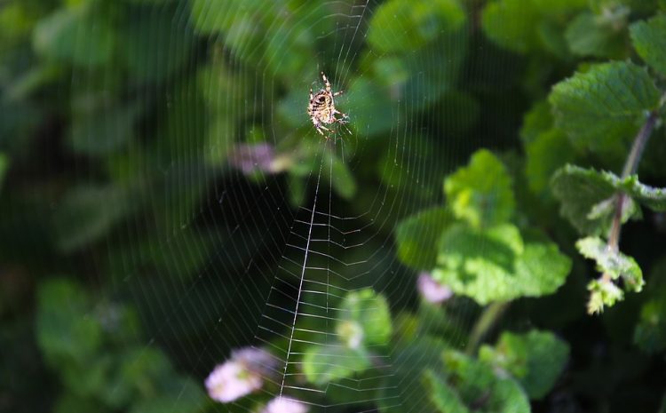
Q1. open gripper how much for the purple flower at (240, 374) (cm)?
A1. 1.2

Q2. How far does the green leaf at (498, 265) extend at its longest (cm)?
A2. 3.8

